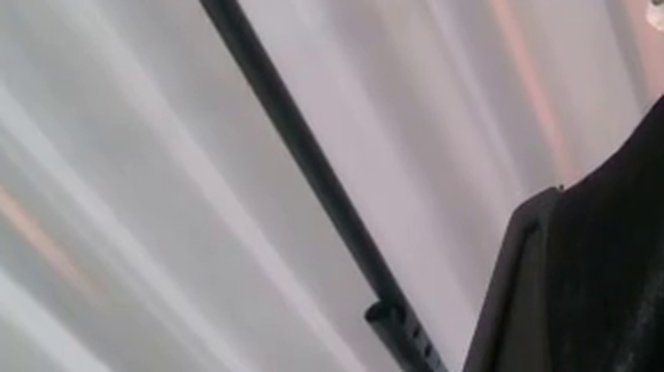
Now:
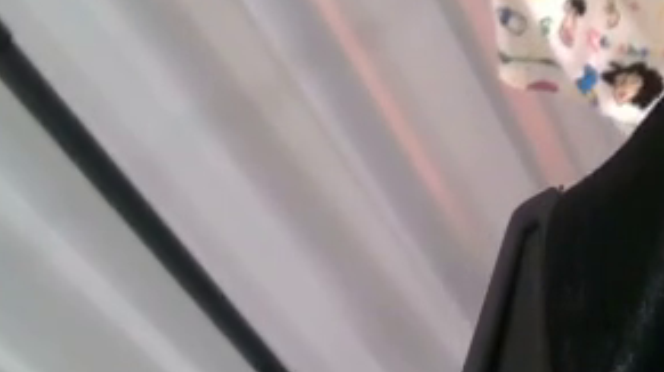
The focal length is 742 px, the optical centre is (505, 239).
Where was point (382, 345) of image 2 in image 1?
[471, 275]
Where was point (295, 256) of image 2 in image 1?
[400, 175]
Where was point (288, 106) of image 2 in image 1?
[415, 22]
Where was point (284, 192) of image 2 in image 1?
[398, 109]
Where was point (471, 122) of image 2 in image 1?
[594, 61]
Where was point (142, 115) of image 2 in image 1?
[273, 13]
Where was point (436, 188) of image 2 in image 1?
[549, 125]
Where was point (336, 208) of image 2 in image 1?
[447, 132]
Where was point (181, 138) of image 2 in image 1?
[307, 41]
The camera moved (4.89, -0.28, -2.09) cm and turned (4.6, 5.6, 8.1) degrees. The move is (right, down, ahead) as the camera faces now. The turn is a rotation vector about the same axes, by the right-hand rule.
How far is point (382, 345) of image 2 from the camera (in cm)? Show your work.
Same point in image 1: (471, 275)
Lens distortion: small
With the camera's turn undone = (471, 275) rotated by (-4.6, -5.6, -8.1) degrees = (407, 345)
Parallax in x = 407 − 382 = 25 px
Pixels from centre = 407 − 505 = -98 px
Depth = (focal length × move right − pixels from centre × move ahead) / parallax = (742 × 4.89 − (-98) × (-2.09)) / 25 = (3628.38 − 204.82) / 25 = 3423.56 / 25 = 136.9 cm
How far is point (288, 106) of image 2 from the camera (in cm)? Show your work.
Same point in image 1: (415, 22)
Lens distortion: small
With the camera's turn undone = (415, 22) rotated by (-4.6, -5.6, -8.1) degrees = (317, 102)
Parallax in x = 317 − 288 = 29 px
Pixels from centre = 317 − 505 = -188 px
Depth = (focal length × move right − pixels from centre × move ahead) / parallax = (742 × 4.89 − (-188) × (-2.09)) / 29 = (3628.38 − 392.92) / 29 = 3235.46 / 29 = 111.6 cm
